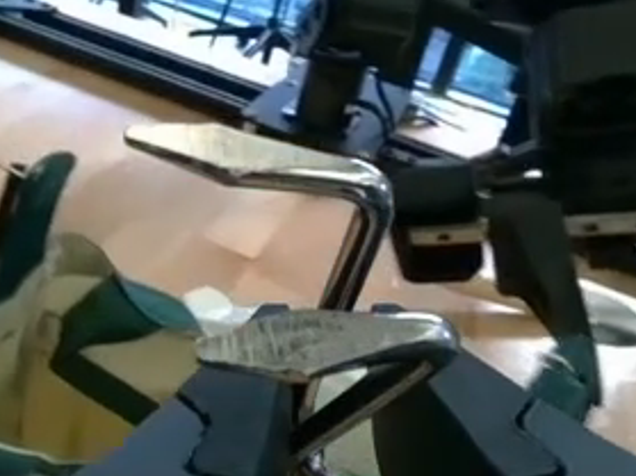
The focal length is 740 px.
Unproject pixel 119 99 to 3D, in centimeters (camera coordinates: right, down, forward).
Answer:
(-19.0, -13.2, 68.5)

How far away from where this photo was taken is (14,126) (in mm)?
588

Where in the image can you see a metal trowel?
[286, 165]

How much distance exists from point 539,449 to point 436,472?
13 mm

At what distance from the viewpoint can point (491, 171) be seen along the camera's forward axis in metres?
0.332

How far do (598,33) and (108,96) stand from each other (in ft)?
1.666

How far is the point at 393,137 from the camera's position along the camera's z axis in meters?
0.709

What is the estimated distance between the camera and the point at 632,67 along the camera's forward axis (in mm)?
273

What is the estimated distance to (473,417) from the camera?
0.235 feet

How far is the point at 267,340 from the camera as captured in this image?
9.1 cm

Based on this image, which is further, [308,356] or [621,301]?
[621,301]

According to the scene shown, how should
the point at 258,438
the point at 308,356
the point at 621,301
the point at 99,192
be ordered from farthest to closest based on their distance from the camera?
the point at 621,301
the point at 99,192
the point at 308,356
the point at 258,438

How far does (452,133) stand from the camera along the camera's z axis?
78.3cm

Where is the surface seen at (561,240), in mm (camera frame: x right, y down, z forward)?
(96, 1, 302)

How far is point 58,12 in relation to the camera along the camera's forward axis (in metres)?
0.780

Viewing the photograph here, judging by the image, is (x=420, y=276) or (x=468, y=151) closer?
(x=420, y=276)

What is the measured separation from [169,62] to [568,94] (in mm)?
544

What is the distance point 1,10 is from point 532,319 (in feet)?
1.964
